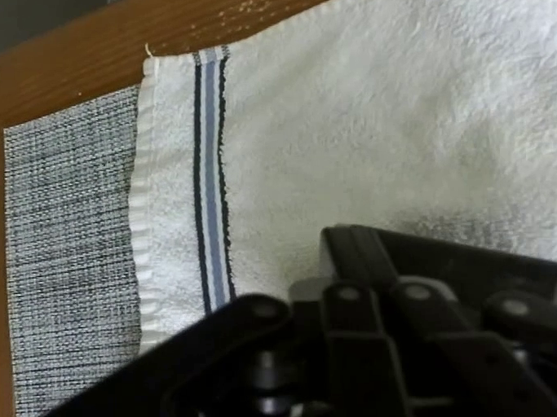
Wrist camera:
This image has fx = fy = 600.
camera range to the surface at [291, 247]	253 mm
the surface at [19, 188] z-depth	329 mm
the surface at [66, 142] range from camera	320 mm
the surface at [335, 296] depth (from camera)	129 mm
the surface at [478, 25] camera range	231 mm
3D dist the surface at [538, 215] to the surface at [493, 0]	82 mm
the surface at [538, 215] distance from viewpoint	215 mm
